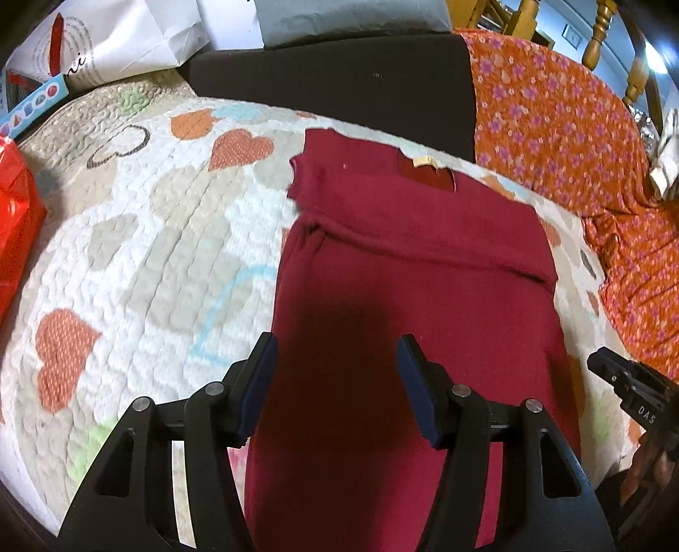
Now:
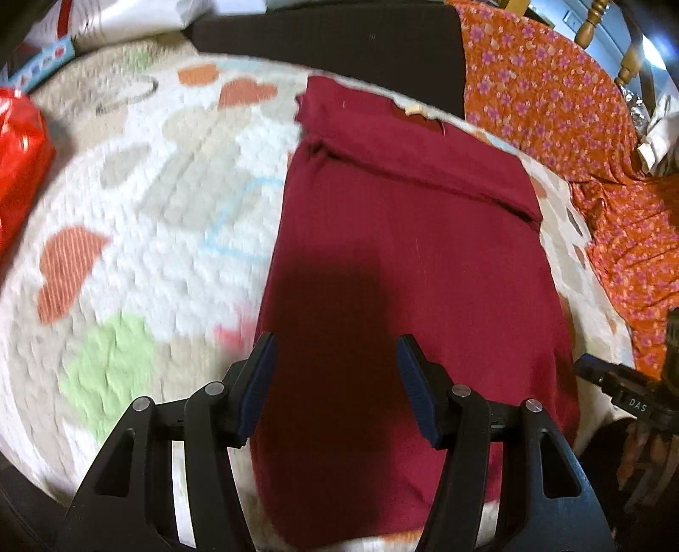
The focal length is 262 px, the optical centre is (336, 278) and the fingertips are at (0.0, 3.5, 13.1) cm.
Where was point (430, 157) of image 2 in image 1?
[439, 226]
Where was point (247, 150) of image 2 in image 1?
[237, 228]
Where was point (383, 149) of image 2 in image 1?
[387, 222]
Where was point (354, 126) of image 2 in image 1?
[355, 193]
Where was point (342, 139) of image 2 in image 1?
[342, 213]
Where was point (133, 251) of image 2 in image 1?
[123, 349]
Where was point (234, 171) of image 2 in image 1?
[223, 256]
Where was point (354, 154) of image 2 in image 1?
[354, 232]
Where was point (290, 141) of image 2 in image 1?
[285, 214]
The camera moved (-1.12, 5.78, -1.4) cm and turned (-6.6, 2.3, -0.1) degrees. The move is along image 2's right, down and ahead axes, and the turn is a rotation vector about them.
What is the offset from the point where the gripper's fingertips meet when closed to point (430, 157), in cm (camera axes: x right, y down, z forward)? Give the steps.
In image 1: (439, 226)
Lens distortion: too large to triangulate
Depth by eye: about 27.2 cm
Right of the camera: about 11.2 cm
Down from the camera: about -14.3 cm
Offset = (right, down, depth) - fingertips = (11.2, -14.3, 27.2) - (0.0, 3.5, 13.1) = (11.2, -17.8, 14.1) cm
Would the fingertips close on that exact spot? no
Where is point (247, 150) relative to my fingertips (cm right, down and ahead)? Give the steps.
In image 1: (237, 228)
Lens distortion: too large to triangulate
Depth by eye: about 24.0 cm
Right of the camera: about -9.3 cm
Down from the camera: about -13.3 cm
Offset = (right, down, depth) - fingertips = (-9.3, -13.3, 24.0) - (0.0, 3.5, 13.1) = (-9.3, -16.8, 10.9) cm
Would the fingertips close on that exact spot? no
